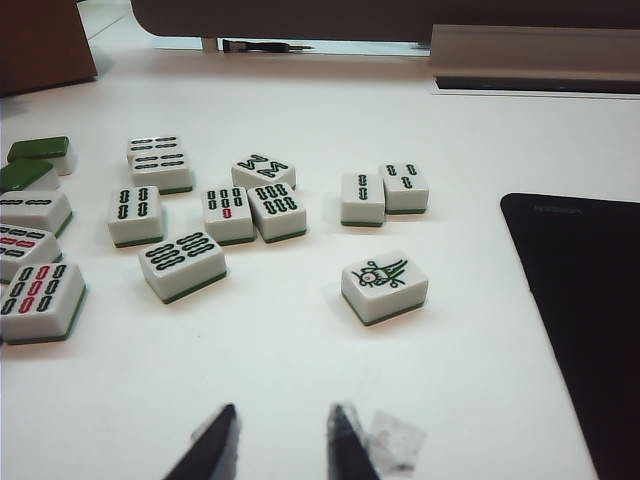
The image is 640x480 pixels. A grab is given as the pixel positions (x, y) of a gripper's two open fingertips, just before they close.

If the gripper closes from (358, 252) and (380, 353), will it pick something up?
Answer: Yes

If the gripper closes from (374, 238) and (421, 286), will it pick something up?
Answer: No

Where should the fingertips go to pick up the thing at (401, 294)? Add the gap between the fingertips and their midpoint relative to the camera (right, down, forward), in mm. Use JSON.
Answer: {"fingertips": [[350, 259], [424, 334]], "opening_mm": 75, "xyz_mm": [34, 32, 280]}

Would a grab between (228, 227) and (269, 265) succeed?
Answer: No

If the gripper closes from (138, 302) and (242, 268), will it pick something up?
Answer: Yes

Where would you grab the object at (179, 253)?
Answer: [[127, 300], [243, 257]]

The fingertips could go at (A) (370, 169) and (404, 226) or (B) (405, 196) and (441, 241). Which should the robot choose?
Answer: A

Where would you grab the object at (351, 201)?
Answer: [[327, 204], [431, 193]]

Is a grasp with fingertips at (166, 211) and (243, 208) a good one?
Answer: No

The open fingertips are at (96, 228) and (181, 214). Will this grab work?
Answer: Yes

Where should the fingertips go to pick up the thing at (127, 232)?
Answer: [[98, 227], [180, 217]]

